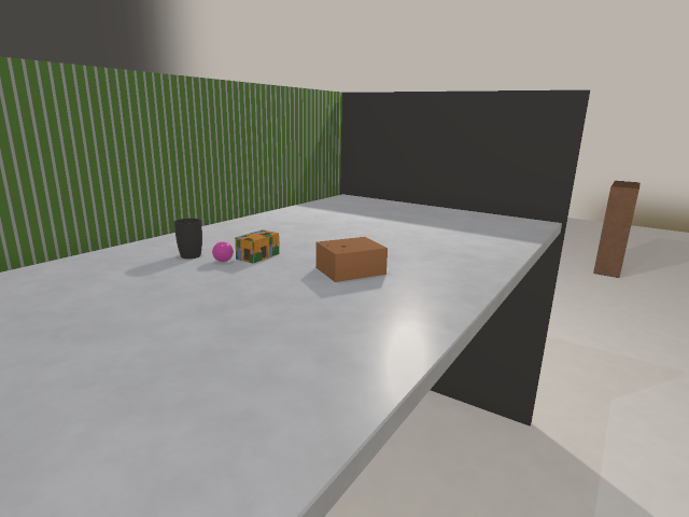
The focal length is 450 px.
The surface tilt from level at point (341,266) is 90 degrees.
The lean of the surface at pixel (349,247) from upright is 89 degrees.
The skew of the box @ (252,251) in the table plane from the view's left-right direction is 58 degrees.
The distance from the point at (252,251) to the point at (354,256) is 20.9cm.
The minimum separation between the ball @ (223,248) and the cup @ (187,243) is 3.7cm.
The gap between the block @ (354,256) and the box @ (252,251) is 11.1cm.
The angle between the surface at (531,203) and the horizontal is 90 degrees.
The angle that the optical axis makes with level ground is 18 degrees.
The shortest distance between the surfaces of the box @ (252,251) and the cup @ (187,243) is 7.1cm.
